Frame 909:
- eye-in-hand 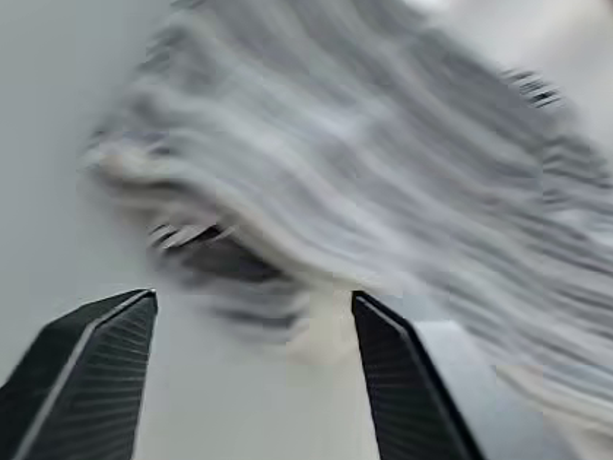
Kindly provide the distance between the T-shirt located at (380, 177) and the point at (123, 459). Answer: 6.5 in
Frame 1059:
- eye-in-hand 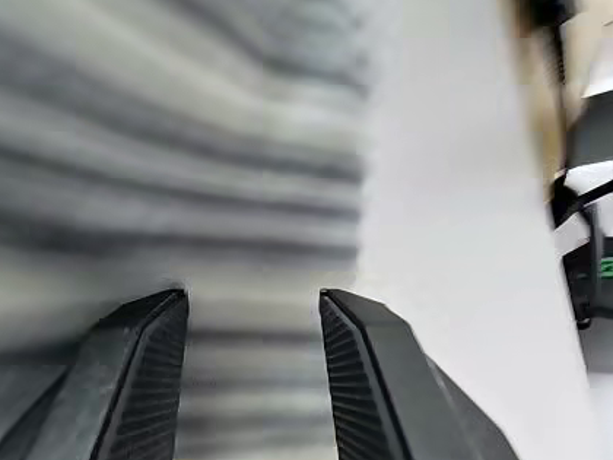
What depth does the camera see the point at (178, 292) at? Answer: 3.6 in
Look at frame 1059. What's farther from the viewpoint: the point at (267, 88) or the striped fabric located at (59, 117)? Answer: The point at (267, 88)
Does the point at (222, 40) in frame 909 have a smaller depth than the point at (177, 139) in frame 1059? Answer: No
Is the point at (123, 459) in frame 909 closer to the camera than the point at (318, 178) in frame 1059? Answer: Yes
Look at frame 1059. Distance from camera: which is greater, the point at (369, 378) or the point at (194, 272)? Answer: The point at (194, 272)
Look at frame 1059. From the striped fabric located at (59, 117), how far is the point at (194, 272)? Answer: 1.6 in
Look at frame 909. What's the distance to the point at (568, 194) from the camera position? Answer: 12.3 in
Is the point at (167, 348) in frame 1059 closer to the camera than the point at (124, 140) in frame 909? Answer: Yes
